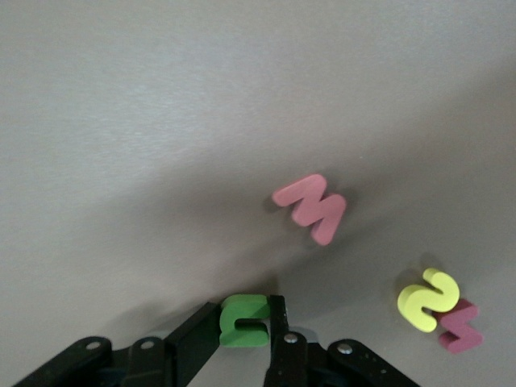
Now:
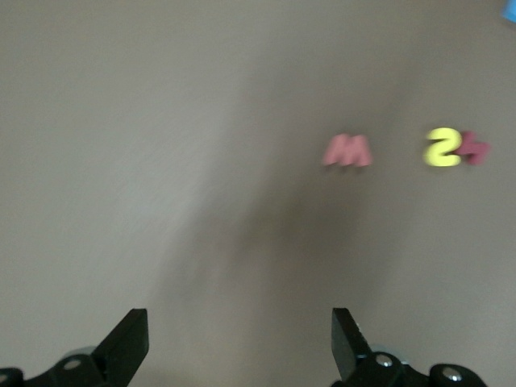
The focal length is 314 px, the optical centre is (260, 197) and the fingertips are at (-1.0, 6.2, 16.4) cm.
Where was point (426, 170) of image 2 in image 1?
[388, 311]
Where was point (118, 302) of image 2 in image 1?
out of view
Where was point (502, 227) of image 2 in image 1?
out of view
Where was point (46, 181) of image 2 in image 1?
out of view
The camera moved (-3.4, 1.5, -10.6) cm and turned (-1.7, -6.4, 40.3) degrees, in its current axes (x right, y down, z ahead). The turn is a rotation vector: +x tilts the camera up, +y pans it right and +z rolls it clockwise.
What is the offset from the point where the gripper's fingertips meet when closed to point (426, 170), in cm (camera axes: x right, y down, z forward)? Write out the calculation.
In image 1: (388, 311)
Lens distortion: small
Corrected for the turn = (388, 311) rotated by (1.7, 6.4, -40.3) degrees = (472, 180)
Parallax in x = 472 - 426 = 46 px
Pixels from centre = 472 - 260 = 212 px
Depth = (focal length · move right - pixels from centre · move ahead) / parallax = (314 · (-3.4) - 212 · (-10.6)) / 46 = (-1067.6 - (-2247.2)) / 46 = 1179.6 / 46 = 25.6 cm
Right of the camera ≈ 13.7 cm
Down from the camera ≈ -2.2 cm
From the fingertips = (right, down, depth) - fingertips = (13.7, -2.2, 25.6) - (-1.0, 6.2, 16.4) = (14.7, -8.4, 9.2) cm
Between the fingers? no
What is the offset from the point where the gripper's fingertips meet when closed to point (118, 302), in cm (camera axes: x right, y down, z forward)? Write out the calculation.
In image 1: out of view, so can't triangulate
Estimated depth ≈ 24.7 cm
Right of the camera ≈ -11.3 cm
Down from the camera ≈ 8.4 cm
From the fingertips = (right, down, depth) - fingertips = (-11.3, 8.4, 24.7) - (-1.0, 6.2, 16.4) = (-10.3, 2.2, 8.3) cm
Between the fingers? no
